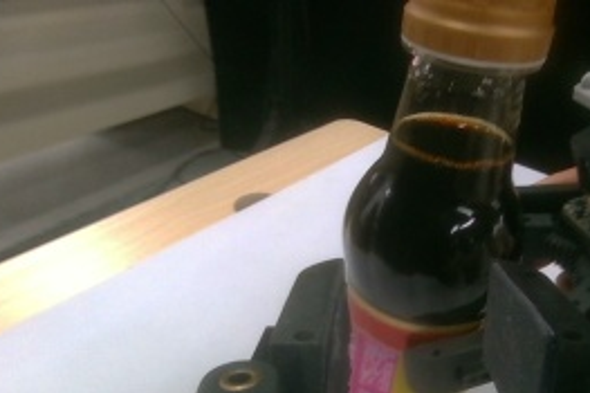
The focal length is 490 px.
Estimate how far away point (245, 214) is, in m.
0.443
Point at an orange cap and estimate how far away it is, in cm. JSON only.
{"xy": [474, 30], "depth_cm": 12.0}
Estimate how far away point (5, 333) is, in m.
0.310
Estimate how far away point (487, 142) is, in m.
0.142
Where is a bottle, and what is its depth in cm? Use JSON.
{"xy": [431, 218], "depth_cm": 15.2}
